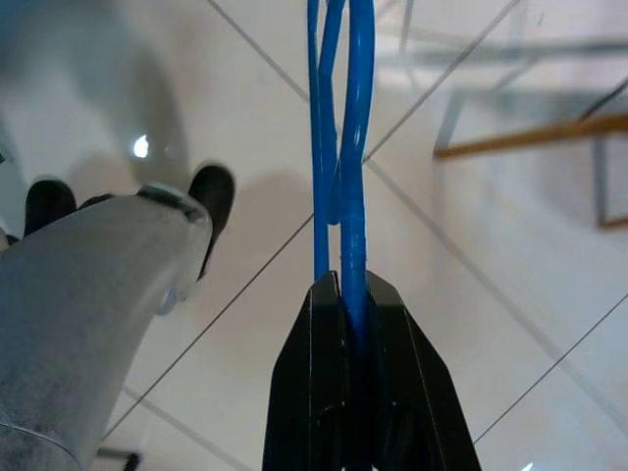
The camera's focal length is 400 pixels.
Question: Please identify which of the spot at 266,69 and the spot at 347,360 is nearest the camera.
Answer: The spot at 347,360

Question: Where along the depth axis is the spot at 357,26, counting from the camera?
Answer: Approximately 8.6 centimetres

Question: How much distance separates the camera from the spot at 197,323?
Answer: Approximately 66.0 centimetres

Question: In this picture, how far from the camera is the spot at 536,22?
Answer: Approximately 65.1 centimetres

Question: Could you estimate how far the spot at 482,40 is from the camera?
Answer: Approximately 64.5 centimetres

